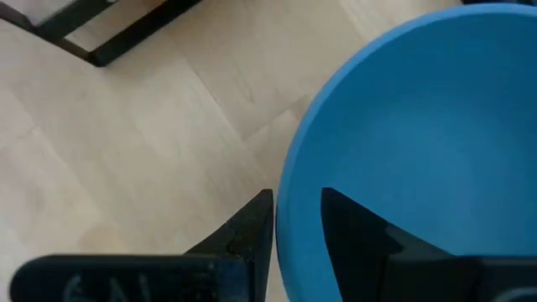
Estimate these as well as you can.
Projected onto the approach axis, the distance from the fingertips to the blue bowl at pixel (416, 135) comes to 4.3 cm.
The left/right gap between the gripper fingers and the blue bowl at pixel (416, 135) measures 6.8 cm right.
